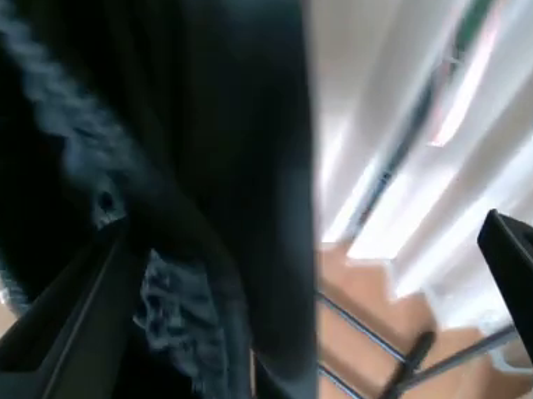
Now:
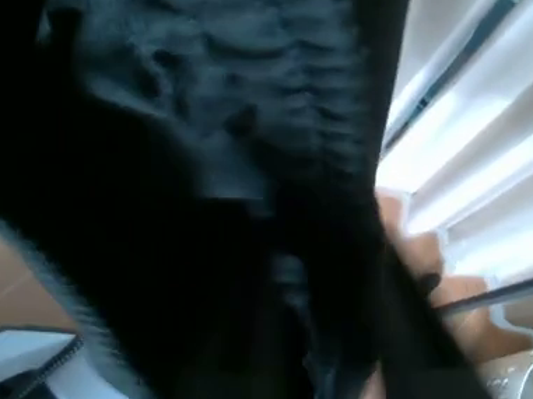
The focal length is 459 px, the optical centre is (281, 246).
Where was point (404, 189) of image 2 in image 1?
[384, 257]
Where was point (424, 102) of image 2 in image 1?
[387, 176]
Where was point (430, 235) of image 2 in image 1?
[418, 295]
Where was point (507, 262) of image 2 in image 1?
[493, 308]
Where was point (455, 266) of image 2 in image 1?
[448, 320]
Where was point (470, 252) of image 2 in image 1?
[459, 304]
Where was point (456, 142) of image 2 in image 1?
[421, 208]
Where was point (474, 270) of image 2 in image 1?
[467, 321]
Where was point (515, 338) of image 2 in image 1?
[521, 379]
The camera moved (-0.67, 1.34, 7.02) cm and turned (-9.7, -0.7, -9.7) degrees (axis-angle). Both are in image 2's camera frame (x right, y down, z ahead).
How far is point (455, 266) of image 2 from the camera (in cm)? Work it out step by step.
Same point in image 1: (448, 320)
Lens distortion: small
Corrected for the turn = (448, 320) rotated by (9.7, 0.7, 9.7) degrees = (443, 269)
Shift in x = 443 - 455 = -12 px
Pixels from centre = 443 - 281 = 162 px
Depth = (focal length * move right - pixels from centre * move ahead) / shift = (459 * (-0.67) - 162 * 7.02) / (-12) = (-307.53 - 1137.24) / (-12) = -1444.77 / (-12) = 120.4 cm
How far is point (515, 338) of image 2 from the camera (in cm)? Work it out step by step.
Same point in image 1: (521, 379)
Lens distortion: small
Corrected for the turn = (521, 379) rotated by (9.7, 0.7, 9.7) degrees = (500, 336)
Shift in x = 500 - 515 = -15 px
Pixels from centre = 500 - 281 = 219 px
Depth = (focal length * move right - pixels from centre * move ahead) / shift = (459 * (-0.67) - 219 * 7.02) / (-15) = (-307.53 - 1537.38) / (-15) = -1844.91 / (-15) = 123.0 cm
